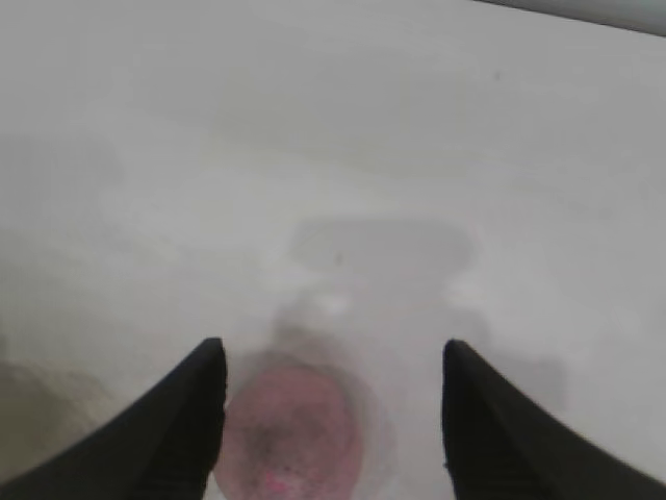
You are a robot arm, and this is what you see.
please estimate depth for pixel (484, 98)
Maybe 24.6 cm.
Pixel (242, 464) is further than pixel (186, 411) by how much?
Estimated 11.1 cm.
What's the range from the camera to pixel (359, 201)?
I'd estimate 24.7 cm.
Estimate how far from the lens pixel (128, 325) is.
It's roughly 25.1 cm from the lens.
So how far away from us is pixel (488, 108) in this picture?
It's 24.5 cm away.
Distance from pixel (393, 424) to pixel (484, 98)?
roughly 15.2 cm
